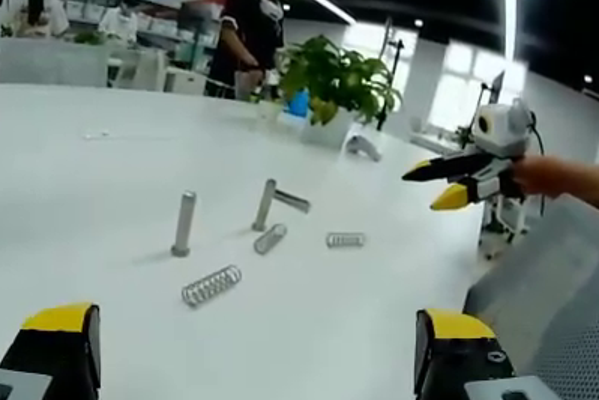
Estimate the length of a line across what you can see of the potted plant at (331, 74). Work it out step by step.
Real size ≈ 27.2 cm
Endpoints: (314, 38), (354, 119)
Size in the image = √((354 − 314)² + (119 − 38)²) = 90 px
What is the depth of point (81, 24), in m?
4.073
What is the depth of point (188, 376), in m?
0.149
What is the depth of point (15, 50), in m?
0.826
